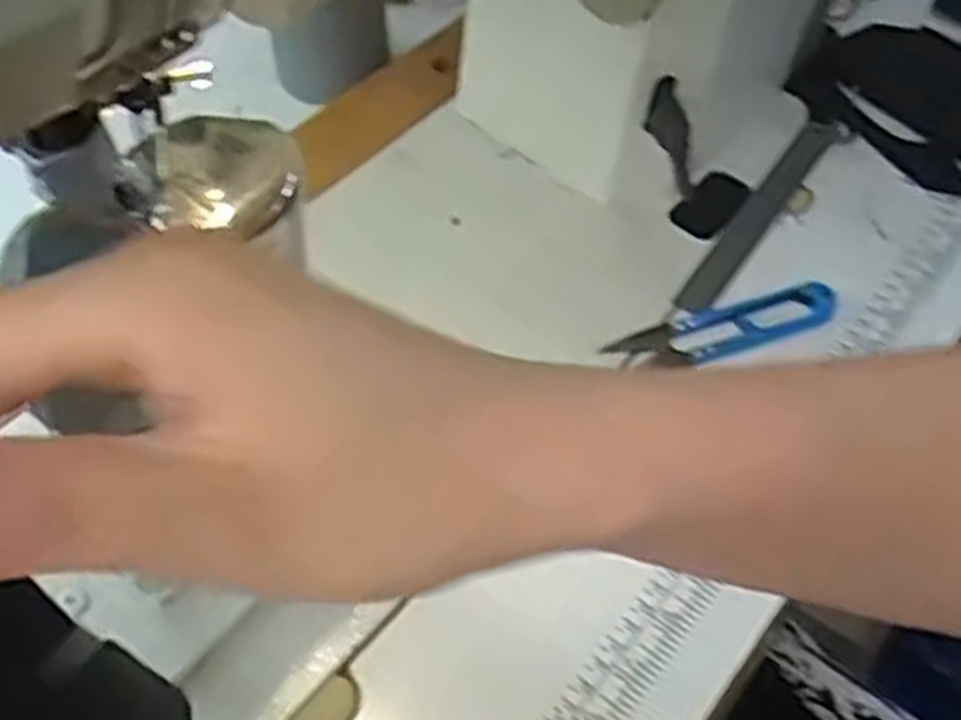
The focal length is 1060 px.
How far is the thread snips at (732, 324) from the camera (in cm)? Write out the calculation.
Opposite edges: (601, 354), (837, 295)
Physical size: about 11.5 cm
Size in the image = sqrt((837 - 601)^2 + (354 - 295)^2) = 243 px
Depth = focal length * physical size / size in the image = 1060 * 11.5 / 243 = 50.2 cm
